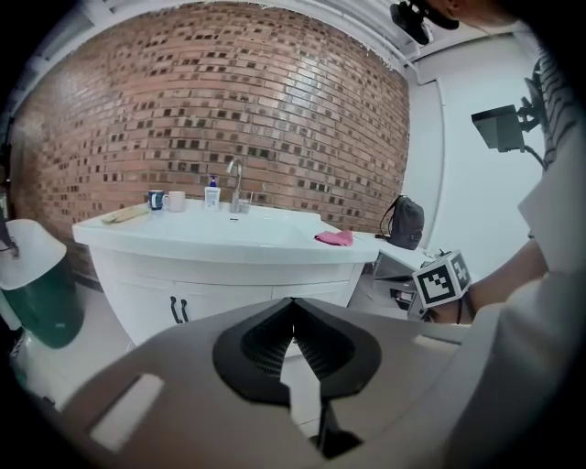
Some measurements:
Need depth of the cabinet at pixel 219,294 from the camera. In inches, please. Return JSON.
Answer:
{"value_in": 14.3}
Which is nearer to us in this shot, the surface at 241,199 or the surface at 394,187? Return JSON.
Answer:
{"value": "surface at 241,199"}
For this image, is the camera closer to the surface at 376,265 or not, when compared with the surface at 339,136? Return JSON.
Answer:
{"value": false}
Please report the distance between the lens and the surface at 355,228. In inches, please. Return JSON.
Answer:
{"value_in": 42.7}
